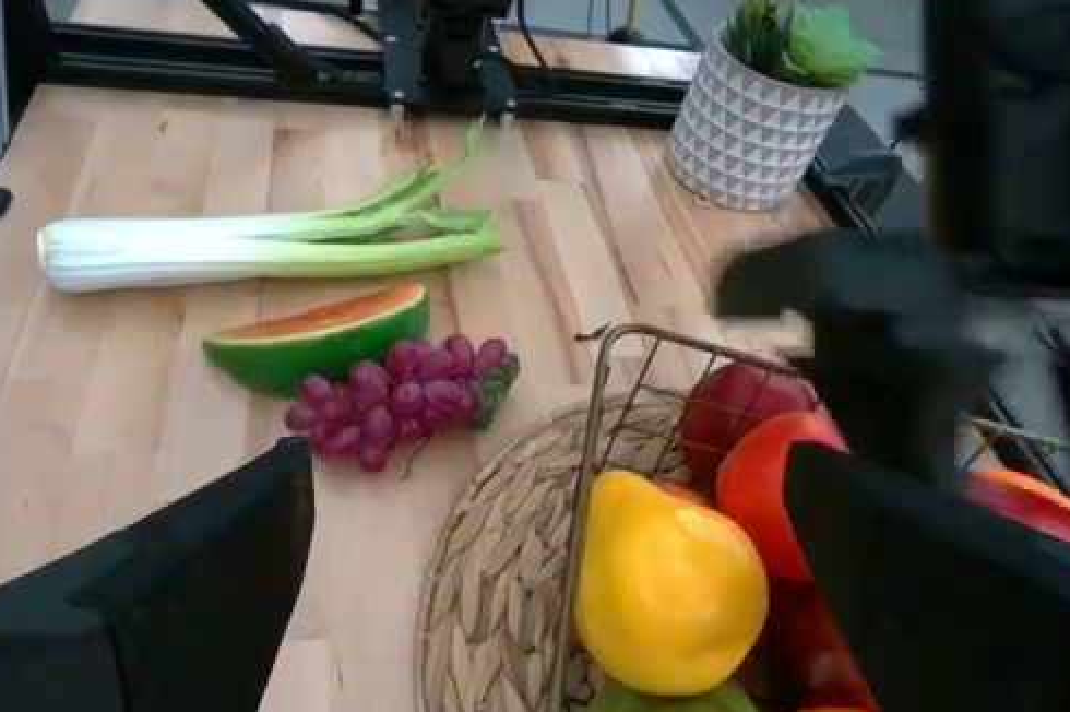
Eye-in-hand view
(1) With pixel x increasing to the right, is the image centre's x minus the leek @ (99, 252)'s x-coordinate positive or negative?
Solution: positive
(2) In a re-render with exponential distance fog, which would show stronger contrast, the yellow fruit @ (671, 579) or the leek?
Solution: the yellow fruit
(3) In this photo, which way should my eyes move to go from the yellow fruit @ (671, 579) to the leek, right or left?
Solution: left
